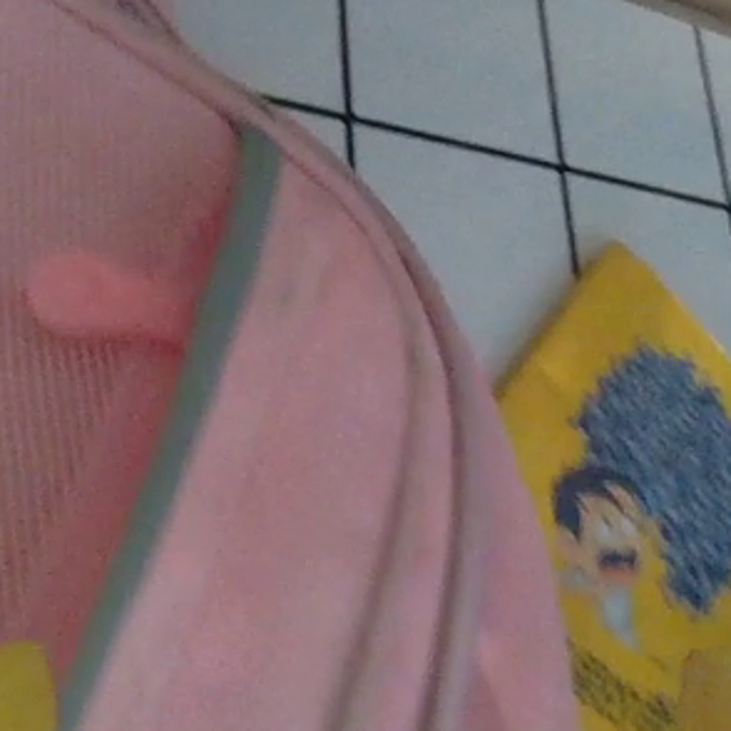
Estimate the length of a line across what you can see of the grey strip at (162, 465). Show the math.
Real span: about 9.7 cm
Opposite edges: (88, 703), (266, 138)
Span in the image = sqrt((266 - 88)^2 + (703 - 138)^2) = 592 px
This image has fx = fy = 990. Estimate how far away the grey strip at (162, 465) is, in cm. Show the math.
Depth = focal length * real span / span in the image = 990 * 9.7 / 592 = 16.2 cm
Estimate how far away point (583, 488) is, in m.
0.341
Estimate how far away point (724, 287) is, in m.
0.432
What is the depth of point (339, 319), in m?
0.176
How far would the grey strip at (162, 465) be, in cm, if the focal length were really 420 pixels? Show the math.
Depth = focal length * real span / span in the image = 420 * 9.7 / 592 = 6.9 cm
